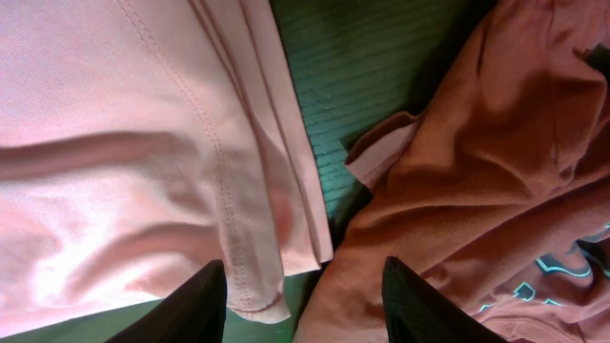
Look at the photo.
Q: How far must the fingertips go to be at the pink fabric at pixel (159, 181)? No need to be exact.
A: 8 centimetres
